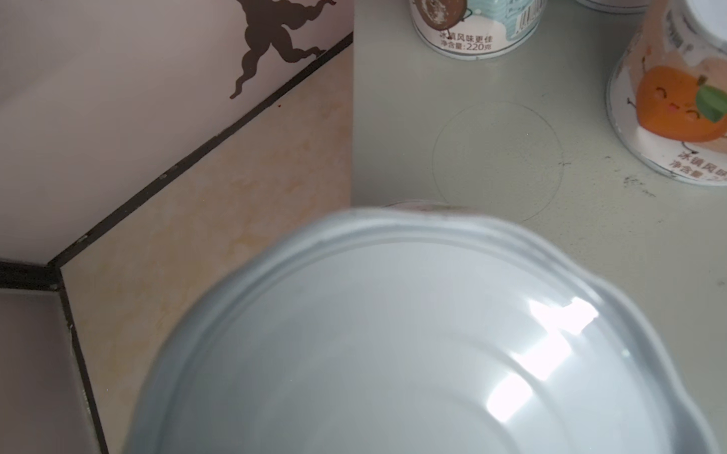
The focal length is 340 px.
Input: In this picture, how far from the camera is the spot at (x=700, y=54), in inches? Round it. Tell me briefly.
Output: Relative to the camera, the spot at (x=700, y=54) sits at a depth of 3 inches.
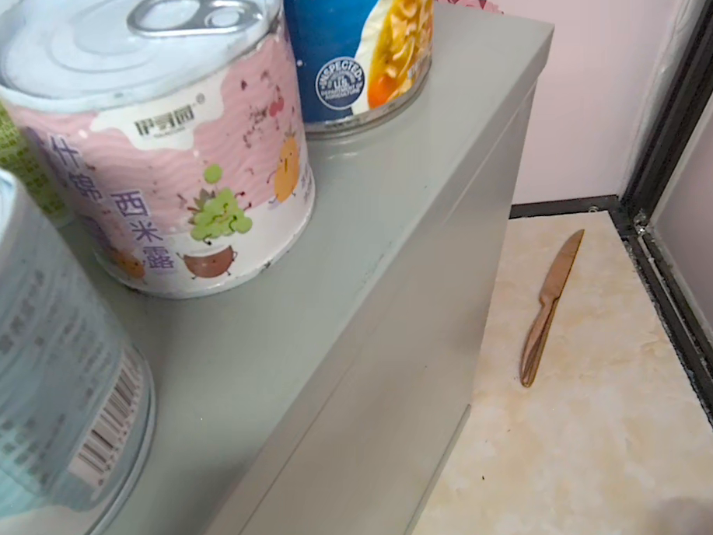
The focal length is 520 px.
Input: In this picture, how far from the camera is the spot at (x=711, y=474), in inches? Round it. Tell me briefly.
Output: Relative to the camera, the spot at (x=711, y=474) sits at a depth of 18 inches.
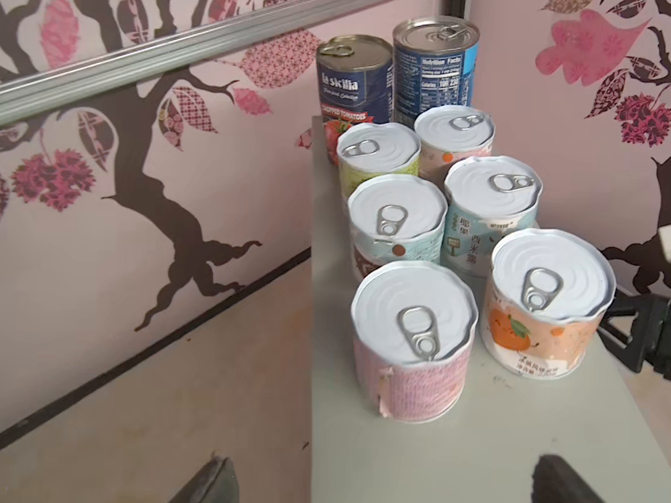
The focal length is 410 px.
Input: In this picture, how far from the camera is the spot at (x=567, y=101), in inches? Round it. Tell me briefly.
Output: Relative to the camera, the spot at (x=567, y=101) sits at a depth of 28 inches.
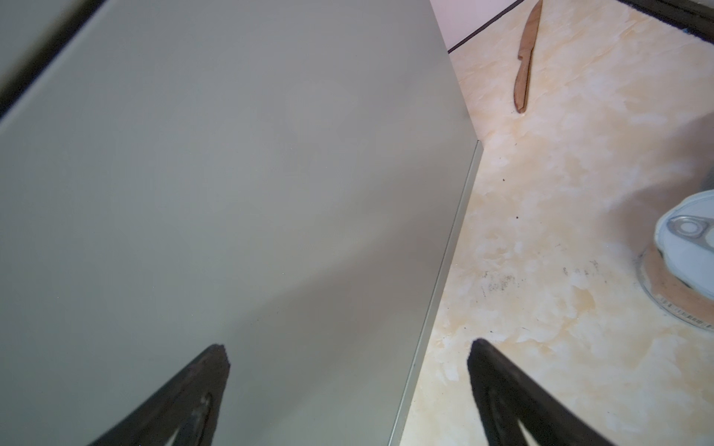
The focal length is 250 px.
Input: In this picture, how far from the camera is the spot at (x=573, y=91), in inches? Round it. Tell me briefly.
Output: Relative to the camera, the spot at (x=573, y=91) sits at a depth of 12 inches.
